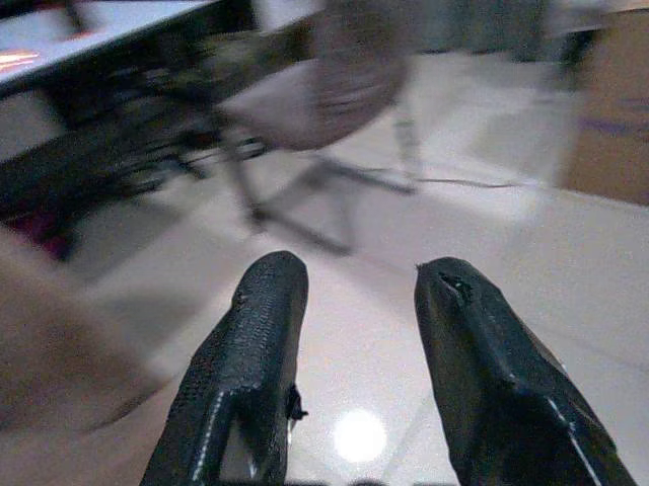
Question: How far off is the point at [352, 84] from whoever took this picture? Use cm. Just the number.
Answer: 89.8

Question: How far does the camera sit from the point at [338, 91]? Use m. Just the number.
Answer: 0.891

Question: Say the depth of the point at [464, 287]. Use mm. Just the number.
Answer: 77

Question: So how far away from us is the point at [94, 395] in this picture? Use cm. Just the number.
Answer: 49.9

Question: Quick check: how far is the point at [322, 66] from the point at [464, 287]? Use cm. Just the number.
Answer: 86.5

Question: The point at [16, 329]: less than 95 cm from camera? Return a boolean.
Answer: true

